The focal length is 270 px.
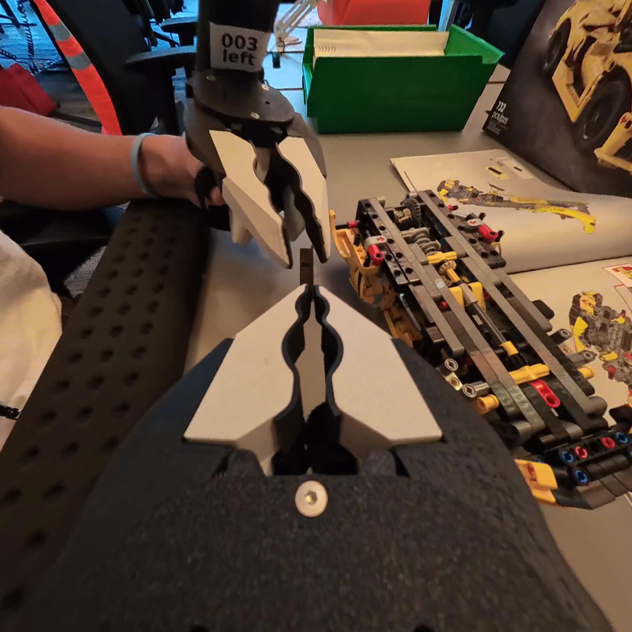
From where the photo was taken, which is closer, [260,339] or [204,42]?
[260,339]

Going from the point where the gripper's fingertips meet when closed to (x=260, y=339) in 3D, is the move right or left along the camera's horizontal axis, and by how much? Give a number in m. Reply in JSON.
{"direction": "left", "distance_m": 0.019}

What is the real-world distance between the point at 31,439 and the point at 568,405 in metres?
0.31

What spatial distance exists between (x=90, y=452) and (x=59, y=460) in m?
0.02

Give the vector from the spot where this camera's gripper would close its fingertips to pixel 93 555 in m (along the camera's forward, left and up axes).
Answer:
(-0.106, 0.038, -0.057)

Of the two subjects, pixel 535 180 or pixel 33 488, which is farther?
pixel 535 180

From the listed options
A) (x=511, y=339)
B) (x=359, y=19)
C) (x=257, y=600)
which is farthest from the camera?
(x=359, y=19)

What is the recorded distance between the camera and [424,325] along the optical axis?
17.5 centimetres

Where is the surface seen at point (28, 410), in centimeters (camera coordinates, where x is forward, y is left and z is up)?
(17.5, 19.0, -6.2)

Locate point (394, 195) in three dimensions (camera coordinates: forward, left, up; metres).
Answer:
(0.360, -0.107, 0.164)

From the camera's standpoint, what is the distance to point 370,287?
233mm

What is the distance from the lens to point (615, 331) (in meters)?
0.22

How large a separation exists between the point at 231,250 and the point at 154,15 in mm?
4070

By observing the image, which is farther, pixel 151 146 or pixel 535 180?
pixel 535 180

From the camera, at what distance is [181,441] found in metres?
0.06

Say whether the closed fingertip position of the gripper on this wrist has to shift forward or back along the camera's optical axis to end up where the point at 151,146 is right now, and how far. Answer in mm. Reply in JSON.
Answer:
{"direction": "forward", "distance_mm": 113}

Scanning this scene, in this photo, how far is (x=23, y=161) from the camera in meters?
0.29

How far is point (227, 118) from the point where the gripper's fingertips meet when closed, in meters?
0.14

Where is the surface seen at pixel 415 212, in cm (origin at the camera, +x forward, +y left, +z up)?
(23.4, -8.8, 9.2)

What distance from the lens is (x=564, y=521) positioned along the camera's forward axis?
16.0 centimetres

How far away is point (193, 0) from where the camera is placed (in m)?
3.34

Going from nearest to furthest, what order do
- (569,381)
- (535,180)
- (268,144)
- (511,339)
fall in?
(569,381), (511,339), (268,144), (535,180)

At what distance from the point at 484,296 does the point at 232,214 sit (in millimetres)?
191

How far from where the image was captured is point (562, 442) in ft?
0.44

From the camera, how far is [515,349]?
15.9 centimetres

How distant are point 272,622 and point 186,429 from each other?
0.04m

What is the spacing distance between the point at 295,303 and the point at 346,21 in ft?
3.40
